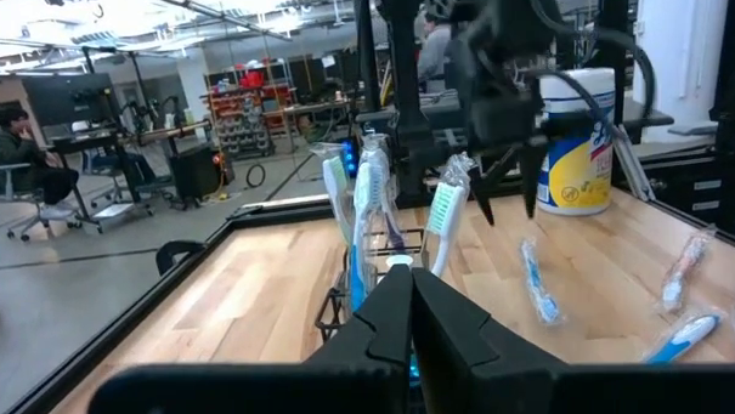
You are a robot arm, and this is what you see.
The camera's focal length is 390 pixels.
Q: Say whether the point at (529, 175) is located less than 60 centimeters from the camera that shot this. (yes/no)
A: Yes.
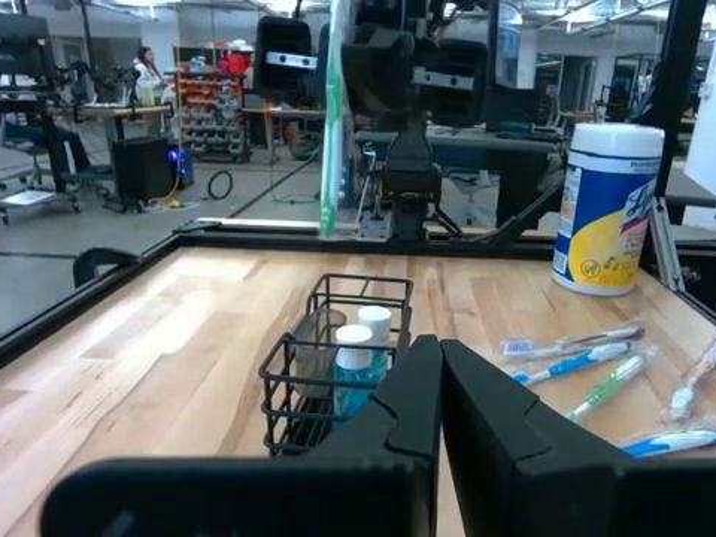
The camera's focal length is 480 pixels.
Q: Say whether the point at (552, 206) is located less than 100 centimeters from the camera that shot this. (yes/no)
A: Yes.
